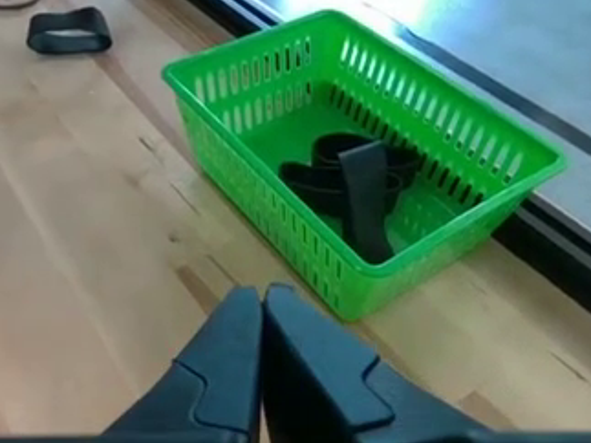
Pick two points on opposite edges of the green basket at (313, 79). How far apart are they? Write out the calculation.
Physical size ≈ 11.4 cm
Edge pixels: (252, 221), (422, 64)
Size in the image = √((422 - 252)² + (221 - 64)²) = 231 px
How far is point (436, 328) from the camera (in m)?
0.253
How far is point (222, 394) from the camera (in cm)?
6.5
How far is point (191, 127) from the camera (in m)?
0.295
